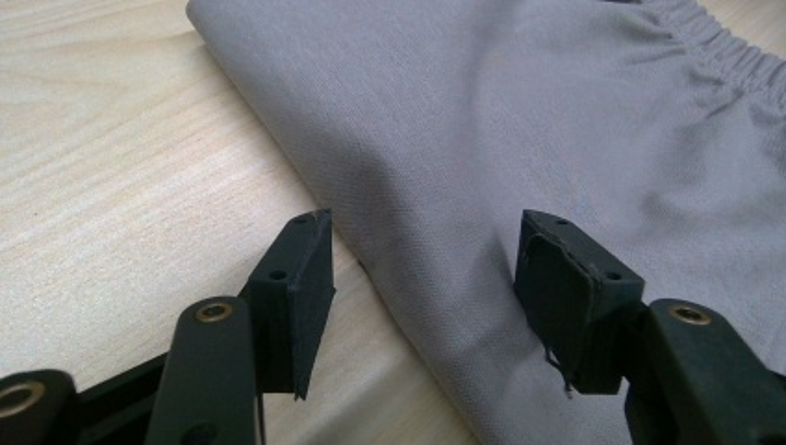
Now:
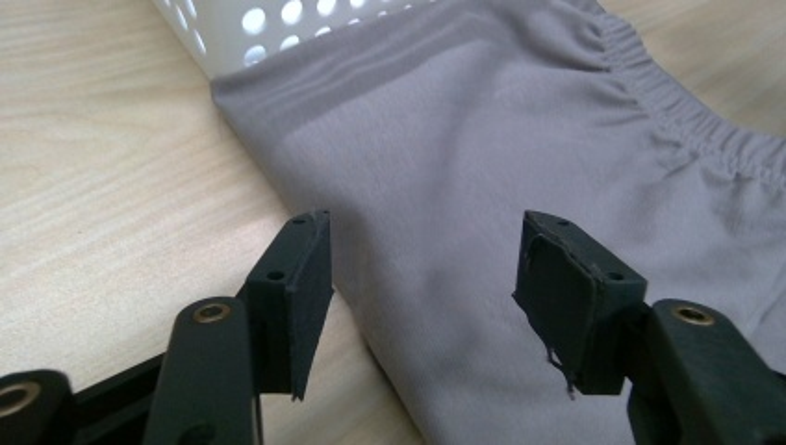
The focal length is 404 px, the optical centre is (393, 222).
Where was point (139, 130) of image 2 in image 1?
[103, 89]
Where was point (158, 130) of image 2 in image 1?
[126, 88]
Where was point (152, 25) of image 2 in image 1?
out of view
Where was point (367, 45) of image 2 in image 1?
out of view
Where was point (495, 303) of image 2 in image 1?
hidden
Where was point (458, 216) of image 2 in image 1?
[490, 170]
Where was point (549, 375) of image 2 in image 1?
hidden
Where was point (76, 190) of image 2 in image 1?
[28, 163]
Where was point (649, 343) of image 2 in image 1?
on the gripper
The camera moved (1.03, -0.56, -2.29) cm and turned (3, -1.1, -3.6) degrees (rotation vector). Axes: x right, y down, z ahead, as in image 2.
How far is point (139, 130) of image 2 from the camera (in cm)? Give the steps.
Match in image 1: (103, 89)
Lens distortion: small
Without the rotation = (103, 89) rotated by (-3, 1.1, 3.6) degrees = (127, 97)
Disparity in y = 97 − 130 = -33 px
Pixels from centre = 97 − 222 = -125 px
Depth = (focal length × move down − pixels from centre × move ahead) ÷ disparity = (404 × (-0.56) − (-125) × (-2.29)) ÷ (-33) = (-226.24 − 286.25) ÷ (-33) = -512.49 ÷ (-33) = 15.5 cm
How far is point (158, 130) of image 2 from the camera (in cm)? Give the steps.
Match in image 1: (126, 88)
Lens distortion: small
Without the rotation = (126, 88) rotated by (-3, 1.1, 3.6) degrees = (149, 97)
Disparity in y = 97 − 130 = -33 px
Pixels from centre = 97 − 222 = -125 px
Depth = (focal length × move down − pixels from centre × move ahead) ÷ disparity = (404 × (-0.56) − (-125) × (-2.29)) ÷ (-33) = (-226.24 − 286.25) ÷ (-33) = -512.49 ÷ (-33) = 15.5 cm
